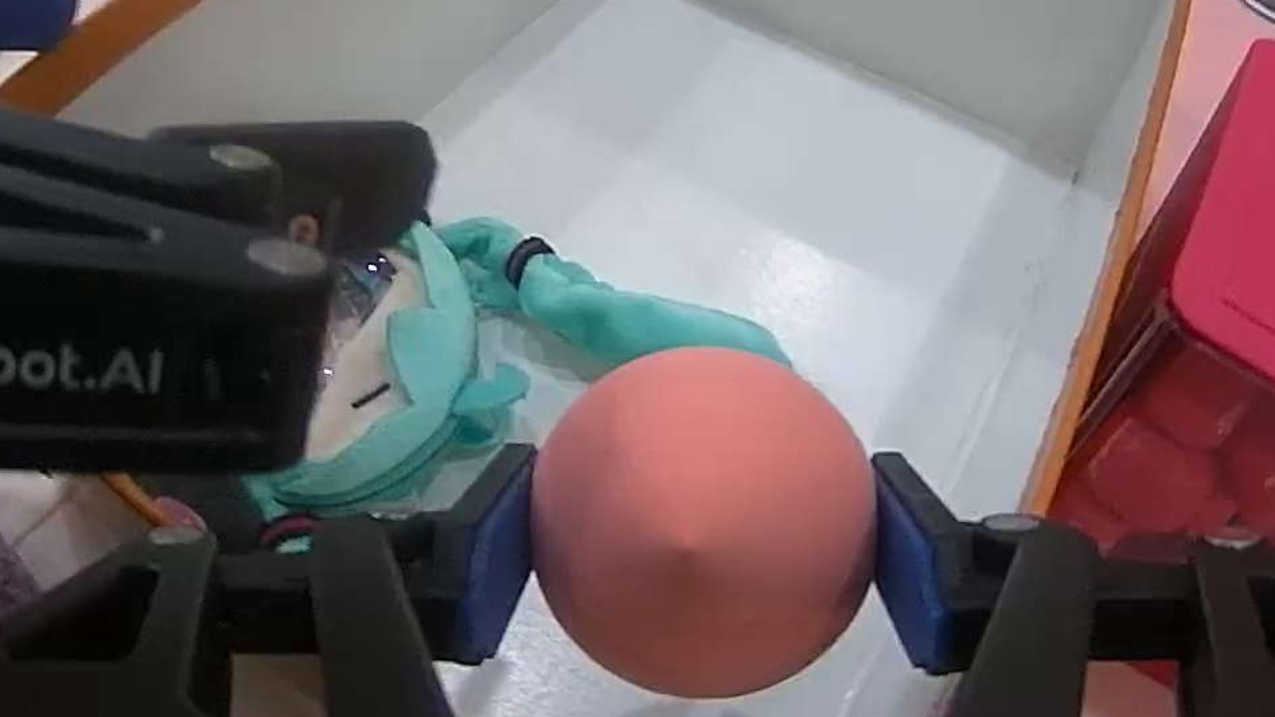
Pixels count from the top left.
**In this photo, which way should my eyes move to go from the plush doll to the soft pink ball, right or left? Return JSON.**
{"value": "right"}

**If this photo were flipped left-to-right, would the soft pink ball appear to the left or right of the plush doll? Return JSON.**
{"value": "left"}

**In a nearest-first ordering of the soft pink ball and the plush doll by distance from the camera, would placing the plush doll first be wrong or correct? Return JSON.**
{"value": "wrong"}

